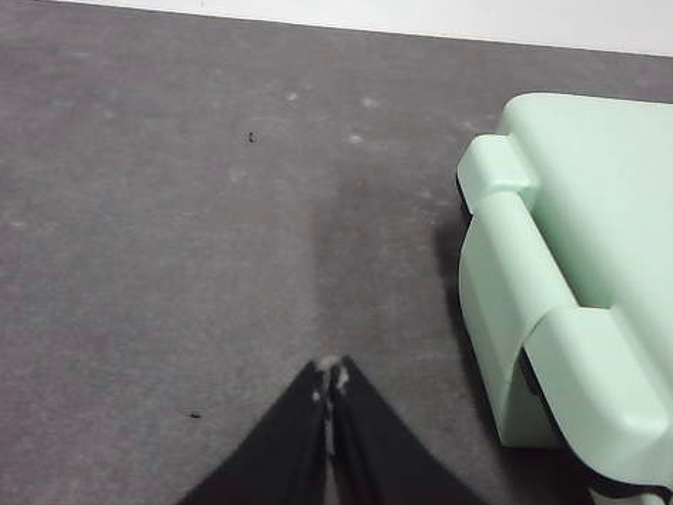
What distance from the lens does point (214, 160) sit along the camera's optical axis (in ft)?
1.374

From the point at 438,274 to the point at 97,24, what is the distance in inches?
17.63

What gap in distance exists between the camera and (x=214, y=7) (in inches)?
26.15

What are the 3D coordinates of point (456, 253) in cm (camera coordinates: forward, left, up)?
(36.4, -6.8, 0.0)

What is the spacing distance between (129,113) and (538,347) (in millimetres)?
353

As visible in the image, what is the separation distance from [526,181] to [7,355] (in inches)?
9.03

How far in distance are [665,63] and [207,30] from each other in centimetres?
48.7

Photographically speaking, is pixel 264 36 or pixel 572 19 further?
pixel 572 19

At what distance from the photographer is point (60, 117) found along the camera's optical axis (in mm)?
445

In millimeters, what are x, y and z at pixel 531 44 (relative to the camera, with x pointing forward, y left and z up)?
(703, -213, 227)

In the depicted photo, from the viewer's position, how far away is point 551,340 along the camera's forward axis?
20.7cm

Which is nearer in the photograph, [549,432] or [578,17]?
[549,432]

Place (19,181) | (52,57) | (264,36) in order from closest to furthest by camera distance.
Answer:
(19,181)
(52,57)
(264,36)

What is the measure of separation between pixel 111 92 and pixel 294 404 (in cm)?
44.5

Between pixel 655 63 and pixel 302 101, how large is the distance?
419 mm

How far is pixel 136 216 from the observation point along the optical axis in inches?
14.14

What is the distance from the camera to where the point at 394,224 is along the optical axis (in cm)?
38.0

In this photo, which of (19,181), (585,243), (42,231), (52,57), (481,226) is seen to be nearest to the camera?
(585,243)

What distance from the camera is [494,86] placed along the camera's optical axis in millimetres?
588

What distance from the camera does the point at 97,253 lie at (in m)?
0.328

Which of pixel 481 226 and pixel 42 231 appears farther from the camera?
pixel 42 231

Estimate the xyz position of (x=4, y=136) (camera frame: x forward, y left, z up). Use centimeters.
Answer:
(41.6, 21.4, 7.5)

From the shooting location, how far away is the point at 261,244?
0.350 m
